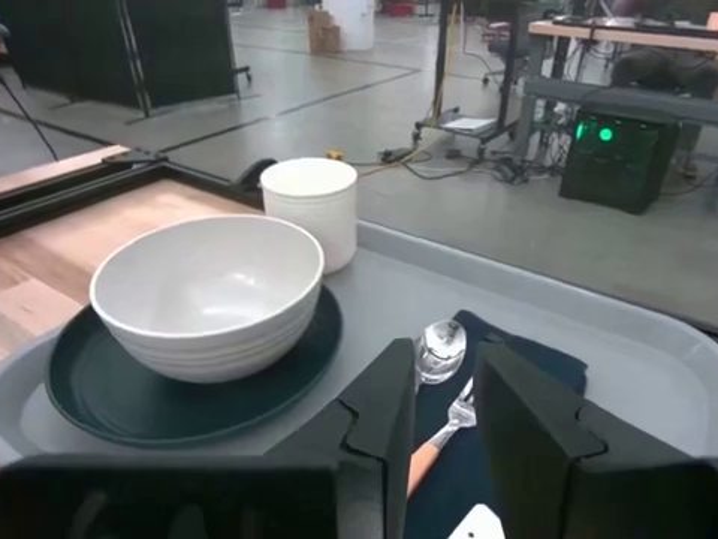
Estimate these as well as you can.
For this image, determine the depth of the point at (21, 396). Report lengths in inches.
Approximately 13.6 in.
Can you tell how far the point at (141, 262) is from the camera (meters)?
Approximately 0.368 m.
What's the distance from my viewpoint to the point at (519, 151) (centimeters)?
Approximately 310.6 cm.
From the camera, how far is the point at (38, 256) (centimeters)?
Approximately 52.0 cm.
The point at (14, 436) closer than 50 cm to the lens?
Yep.
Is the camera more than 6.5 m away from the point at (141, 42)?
Nope.
